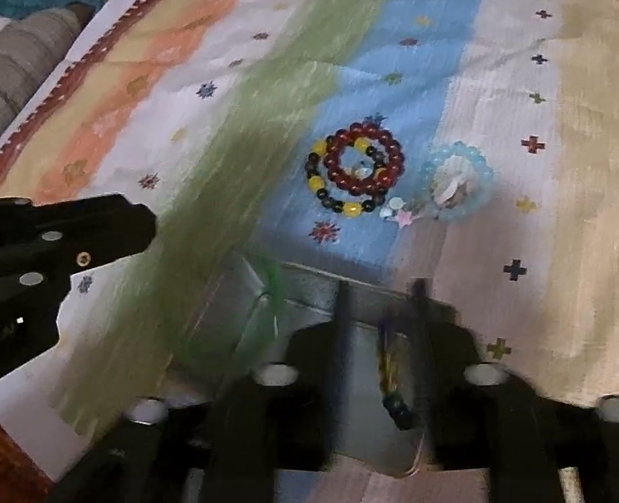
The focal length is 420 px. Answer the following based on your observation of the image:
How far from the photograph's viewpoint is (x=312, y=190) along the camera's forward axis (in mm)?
340

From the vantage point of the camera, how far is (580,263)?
0.251 m

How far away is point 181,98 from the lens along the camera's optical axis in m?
0.429

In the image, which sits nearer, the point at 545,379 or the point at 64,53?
the point at 545,379

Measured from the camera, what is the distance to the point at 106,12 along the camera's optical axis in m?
0.608

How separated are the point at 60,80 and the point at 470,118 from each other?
2.003 ft

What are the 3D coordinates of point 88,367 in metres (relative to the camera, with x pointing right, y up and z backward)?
(-0.182, -0.097, -0.302)

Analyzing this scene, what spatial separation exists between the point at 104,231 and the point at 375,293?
0.147 metres

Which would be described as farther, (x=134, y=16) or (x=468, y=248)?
(x=134, y=16)

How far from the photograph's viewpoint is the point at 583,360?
8.74 inches

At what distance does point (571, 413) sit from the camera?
6.7 cm

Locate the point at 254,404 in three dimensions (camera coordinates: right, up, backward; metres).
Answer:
(-0.011, -0.029, -0.077)

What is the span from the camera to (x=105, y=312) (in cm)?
32.2

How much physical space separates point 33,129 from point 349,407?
0.562 m

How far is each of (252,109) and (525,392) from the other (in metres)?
0.376

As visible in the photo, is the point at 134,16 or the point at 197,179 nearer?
the point at 197,179

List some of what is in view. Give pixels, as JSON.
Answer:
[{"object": "blurred multicoloured bead bracelet", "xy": [395, 365]}, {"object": "green bangle", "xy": [265, 303]}]

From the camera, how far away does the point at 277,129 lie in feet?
1.245
